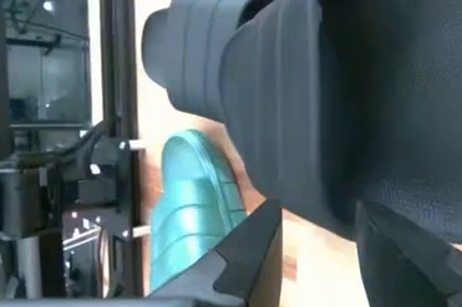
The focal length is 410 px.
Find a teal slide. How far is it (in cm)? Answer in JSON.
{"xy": [198, 211], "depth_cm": 31.5}
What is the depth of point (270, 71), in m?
0.15
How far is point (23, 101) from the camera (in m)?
3.54
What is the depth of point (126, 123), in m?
0.50
